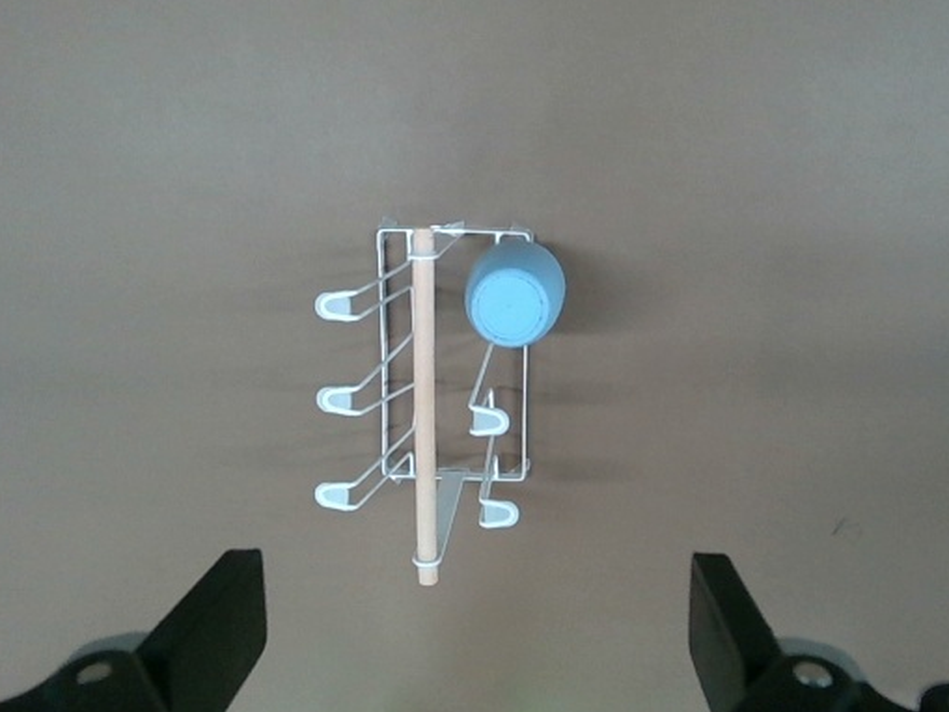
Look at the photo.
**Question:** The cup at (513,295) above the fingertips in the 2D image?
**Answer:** Yes.

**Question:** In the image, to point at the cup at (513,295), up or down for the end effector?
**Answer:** Up.

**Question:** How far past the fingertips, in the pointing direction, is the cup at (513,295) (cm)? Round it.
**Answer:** ~32 cm.

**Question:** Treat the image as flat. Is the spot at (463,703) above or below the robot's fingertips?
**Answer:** Below.

